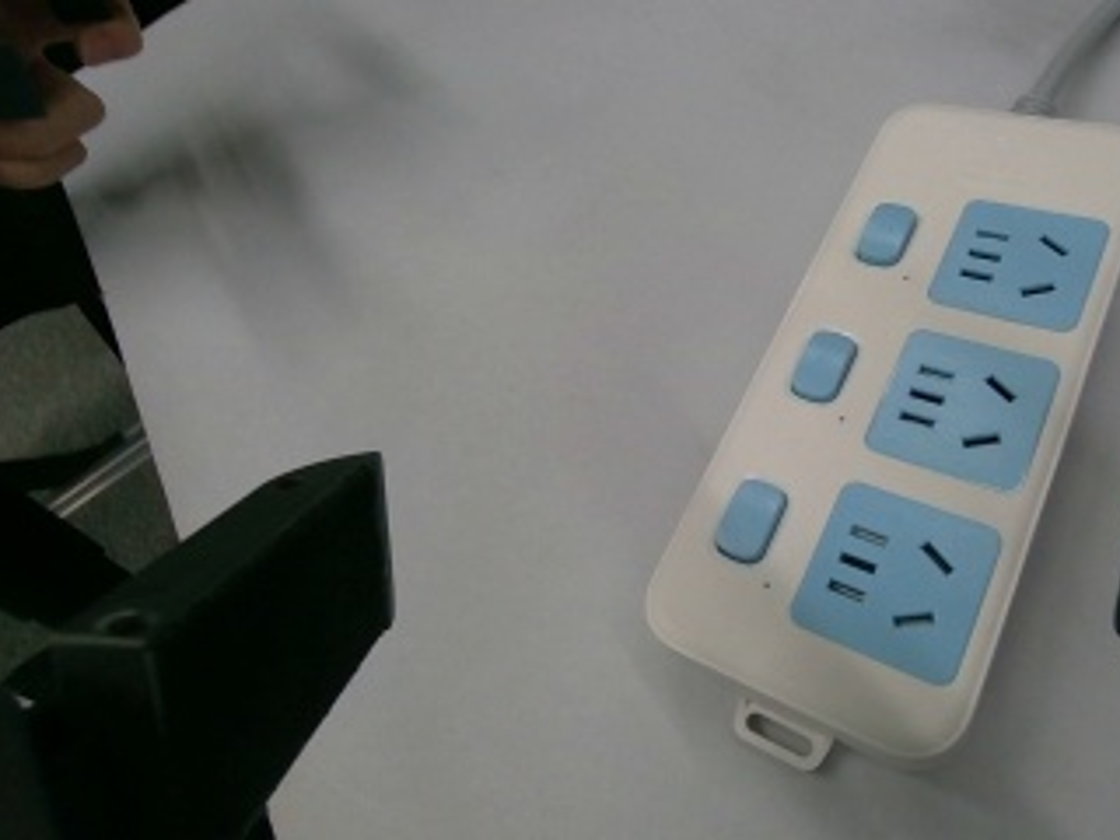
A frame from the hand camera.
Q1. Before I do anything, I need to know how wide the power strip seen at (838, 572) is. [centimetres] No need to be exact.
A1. 7 cm

